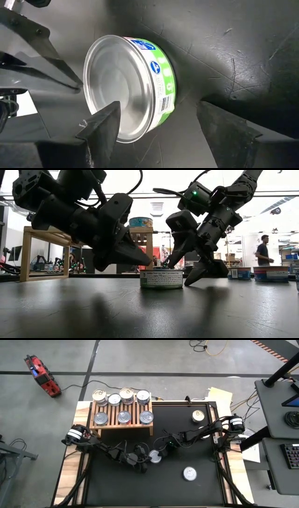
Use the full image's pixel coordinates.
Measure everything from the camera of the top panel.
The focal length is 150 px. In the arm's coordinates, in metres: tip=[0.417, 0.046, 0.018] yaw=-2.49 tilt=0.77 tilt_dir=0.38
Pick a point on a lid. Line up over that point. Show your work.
Lid: at (117, 80)
Spot straight below the gripper: (162, 109)
Gap right in the picture ≈ -0.033 m
Gap up in the picture ≈ 0.020 m
Picture right, in the arm's axes = (cos(yaw), sin(yaw)) = (cos(-2.49), sin(-2.49)) = (-0.795, -0.606)
Picture up, in the arm's axes = (-sin(yaw), cos(yaw)) = (0.606, -0.795)
Move = gap right × picture right + gap up × picture up = -0.033 × (-0.795, -0.606) + 0.020 × (0.606, -0.795) = (0.038, 0.004) m
New position = tip + move = (0.417, 0.046) + (0.038, 0.004) = (0.455, 0.050) m
Length of the move = √(0.038² + 0.004²) = 0.038 m
Lined up before moving (within 0.02 m)? 0.038 ≥ 0.02, so no
